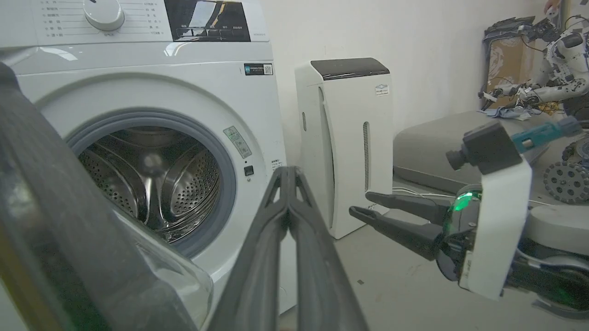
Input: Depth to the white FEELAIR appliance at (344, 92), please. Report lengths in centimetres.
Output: 80.1 cm.
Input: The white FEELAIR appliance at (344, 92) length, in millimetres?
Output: 726 mm.
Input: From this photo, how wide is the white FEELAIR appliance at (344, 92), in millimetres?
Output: 395 mm.
